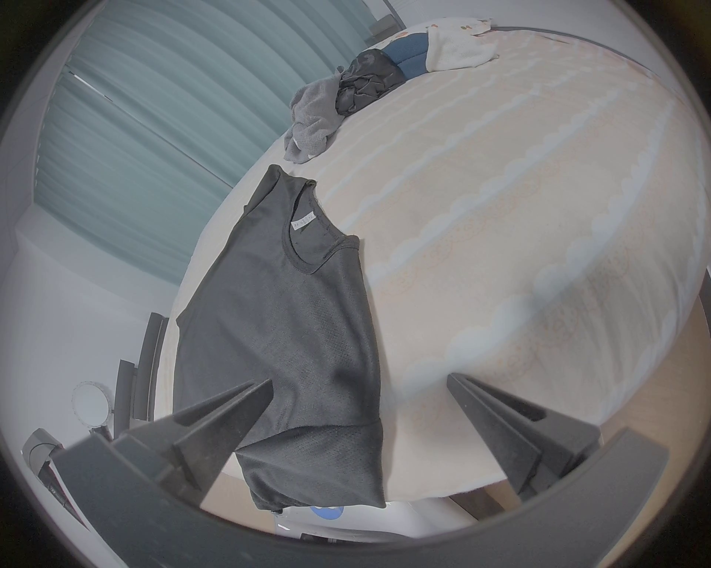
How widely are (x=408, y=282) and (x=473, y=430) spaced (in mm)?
95

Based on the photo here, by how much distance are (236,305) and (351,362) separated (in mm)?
227

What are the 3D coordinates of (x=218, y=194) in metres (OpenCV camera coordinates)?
(-1.203, -0.787, 1.361)

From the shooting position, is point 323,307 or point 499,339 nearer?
point 499,339

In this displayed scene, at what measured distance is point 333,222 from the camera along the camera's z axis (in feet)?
0.67

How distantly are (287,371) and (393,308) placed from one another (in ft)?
0.33

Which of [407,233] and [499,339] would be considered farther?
[407,233]

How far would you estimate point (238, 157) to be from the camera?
1187 millimetres

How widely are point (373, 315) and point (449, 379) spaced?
0.06 metres

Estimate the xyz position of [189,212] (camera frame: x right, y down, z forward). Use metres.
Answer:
(-1.567, -0.683, 1.383)

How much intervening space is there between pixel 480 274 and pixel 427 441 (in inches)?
3.83

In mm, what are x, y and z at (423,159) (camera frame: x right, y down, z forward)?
(68, -125, 164)

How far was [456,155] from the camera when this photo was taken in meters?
0.14

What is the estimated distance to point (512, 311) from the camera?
3.23 inches

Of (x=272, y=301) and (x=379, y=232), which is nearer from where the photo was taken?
(x=379, y=232)

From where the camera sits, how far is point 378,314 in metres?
0.13

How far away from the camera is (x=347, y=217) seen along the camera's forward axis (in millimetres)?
193

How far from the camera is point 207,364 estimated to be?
0.24 meters

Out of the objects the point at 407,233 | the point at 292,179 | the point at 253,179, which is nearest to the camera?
the point at 407,233

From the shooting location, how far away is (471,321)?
0.09 meters

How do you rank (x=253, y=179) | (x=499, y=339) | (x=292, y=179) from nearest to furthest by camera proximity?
(x=499, y=339) < (x=292, y=179) < (x=253, y=179)

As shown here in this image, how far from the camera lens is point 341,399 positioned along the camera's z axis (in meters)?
0.11

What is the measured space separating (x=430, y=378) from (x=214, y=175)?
1.91 metres
